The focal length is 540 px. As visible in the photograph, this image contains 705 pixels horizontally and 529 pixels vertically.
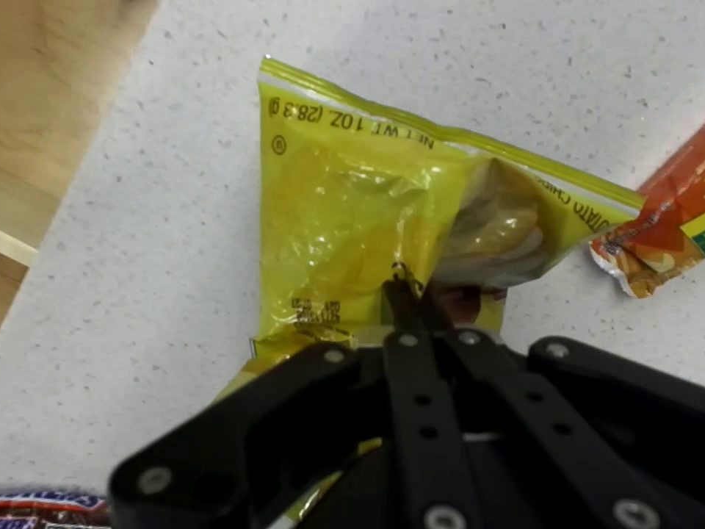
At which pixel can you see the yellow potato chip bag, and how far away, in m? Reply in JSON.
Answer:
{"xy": [342, 183], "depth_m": 0.158}

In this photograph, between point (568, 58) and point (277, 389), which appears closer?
point (277, 389)

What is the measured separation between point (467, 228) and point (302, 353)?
0.07m

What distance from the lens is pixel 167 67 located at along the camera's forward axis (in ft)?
0.72

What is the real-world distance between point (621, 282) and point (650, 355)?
2.17 inches

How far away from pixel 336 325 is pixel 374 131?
0.195ft

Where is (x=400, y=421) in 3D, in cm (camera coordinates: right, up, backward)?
(0.8, -2.7, -9.3)

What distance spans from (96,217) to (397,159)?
0.15 m

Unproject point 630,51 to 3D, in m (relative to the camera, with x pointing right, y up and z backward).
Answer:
(0.123, 0.095, -0.250)

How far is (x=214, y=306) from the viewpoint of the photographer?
0.26 m

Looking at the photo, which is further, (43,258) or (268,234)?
(43,258)

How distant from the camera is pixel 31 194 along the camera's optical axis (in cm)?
36.3

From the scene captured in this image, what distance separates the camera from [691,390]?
112mm

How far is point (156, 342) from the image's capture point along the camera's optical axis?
0.26 metres

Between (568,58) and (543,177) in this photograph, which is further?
(568,58)

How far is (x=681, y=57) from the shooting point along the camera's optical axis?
255 mm

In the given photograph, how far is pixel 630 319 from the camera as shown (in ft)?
0.97

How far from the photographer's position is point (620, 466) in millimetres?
82
